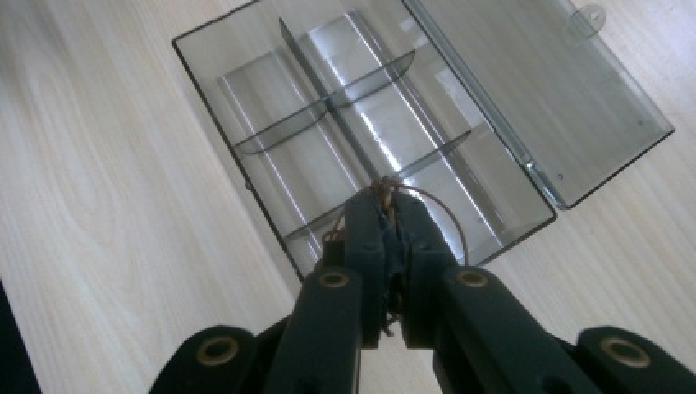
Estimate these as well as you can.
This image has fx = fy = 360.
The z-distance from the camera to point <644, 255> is 8 inches.
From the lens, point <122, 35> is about 9 inches away.
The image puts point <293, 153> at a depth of 9 inches.
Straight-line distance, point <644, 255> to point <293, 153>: 9 inches.
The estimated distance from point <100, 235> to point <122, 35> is 5 inches.
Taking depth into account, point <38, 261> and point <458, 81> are 11 inches apart.
